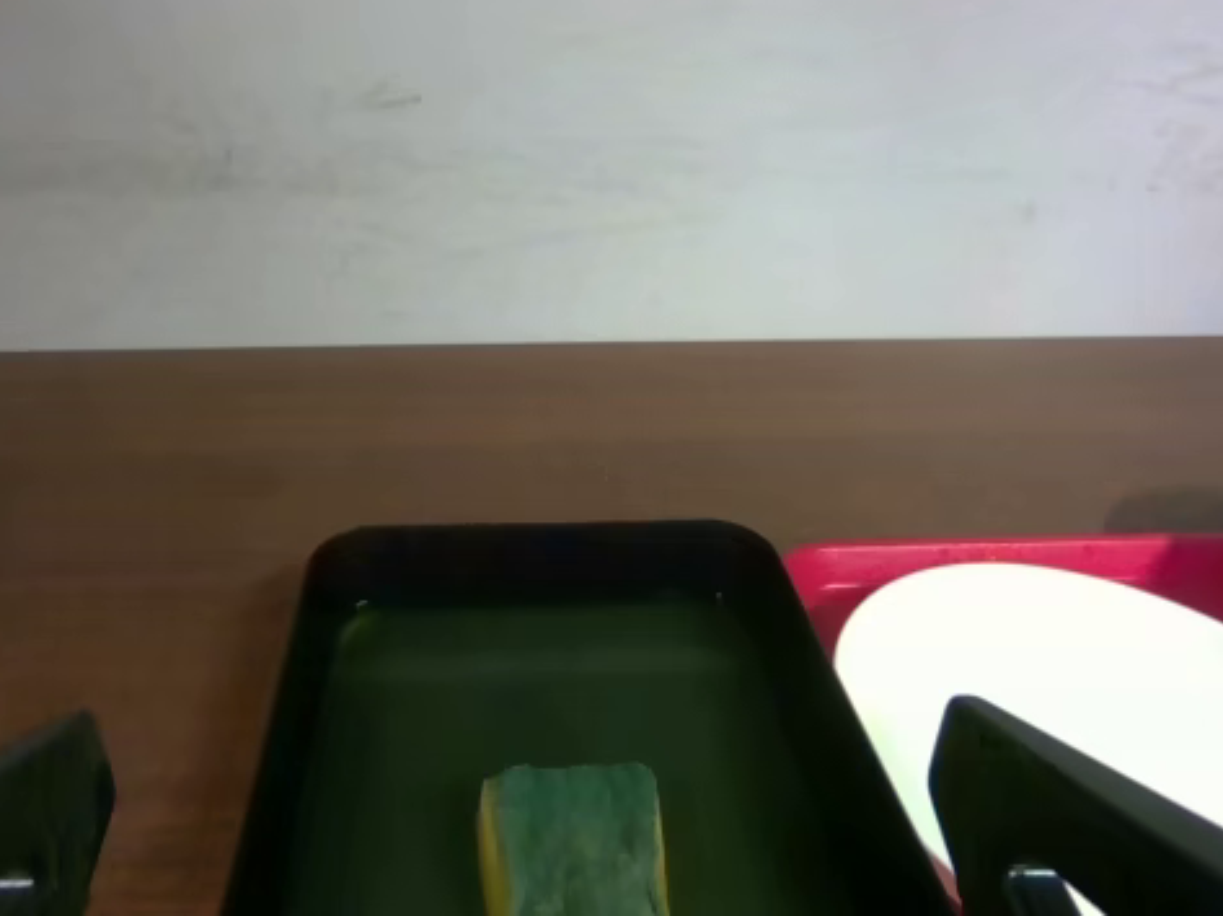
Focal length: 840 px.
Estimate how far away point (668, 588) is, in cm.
36.3
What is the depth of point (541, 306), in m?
0.61
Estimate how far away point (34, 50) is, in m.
0.51
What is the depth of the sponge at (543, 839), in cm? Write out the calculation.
Real span ≈ 5.2 cm
Edge pixels: (479, 839), (660, 839)
Span in pixels = 660 − 479 = 181 px
Distance = focal length × real span ÷ span in pixels = 840 × 5.2 ÷ 181 = 24.1 cm
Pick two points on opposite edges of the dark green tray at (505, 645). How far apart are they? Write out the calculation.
Real span ≈ 18.8 cm
Edge pixels: (275, 719), (854, 719)
Span in pixels = 854 − 275 = 579 px
